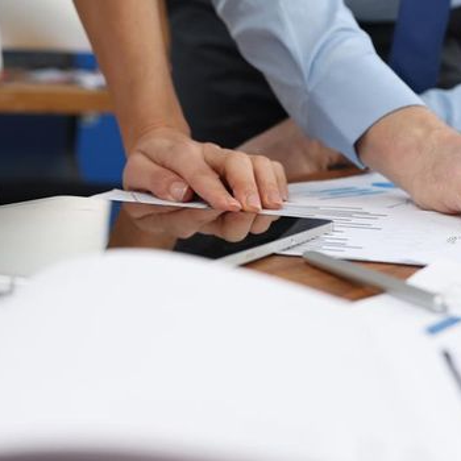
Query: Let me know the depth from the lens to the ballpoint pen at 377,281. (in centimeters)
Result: 93.4
